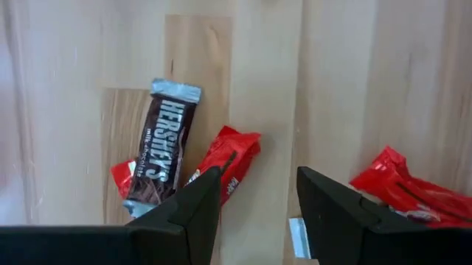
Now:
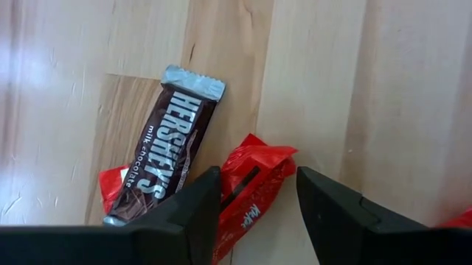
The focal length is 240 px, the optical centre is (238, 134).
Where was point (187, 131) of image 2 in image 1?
[177, 129]
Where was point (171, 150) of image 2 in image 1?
[167, 145]
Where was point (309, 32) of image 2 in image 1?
[261, 44]
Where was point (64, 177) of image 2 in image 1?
[80, 173]
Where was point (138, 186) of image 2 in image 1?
[146, 175]
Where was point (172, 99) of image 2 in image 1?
[161, 106]
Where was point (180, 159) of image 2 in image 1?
[175, 150]
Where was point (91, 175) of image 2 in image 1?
[103, 170]
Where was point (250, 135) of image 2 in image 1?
[225, 126]
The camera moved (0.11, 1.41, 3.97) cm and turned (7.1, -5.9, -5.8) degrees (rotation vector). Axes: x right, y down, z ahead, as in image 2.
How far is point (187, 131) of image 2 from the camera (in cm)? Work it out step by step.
In image 1: (177, 129)
Lens distortion: small
Corrected for the turn = (177, 129) rotated by (-7.1, 5.9, 5.8) degrees = (202, 154)
Disparity in y = 154 - 131 = 23 px
Pixels from centre = 154 - 134 = 20 px
Depth = (focal length * move down - pixels from centre * move ahead) / disparity = (240 * 1.41 - 20 * 3.97) / 23 = (338.4 - 79.4) / 23 = 259 / 23 = 11.3 cm
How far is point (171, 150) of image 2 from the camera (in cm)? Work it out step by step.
In image 1: (167, 145)
Lens distortion: small
Corrected for the turn = (167, 145) rotated by (-7.1, 5.9, 5.8) degrees = (190, 169)
Disparity in x = 190 - 171 = 19 px
Pixels from centre = 190 - 238 = -48 px
Depth = (focal length * move right - pixels from centre * move ahead) / disparity = (240 * 0.11 - (-48) * 3.97) / 19 = (26.4 - (-190.56)) / 19 = 216.96 / 19 = 11.4 cm
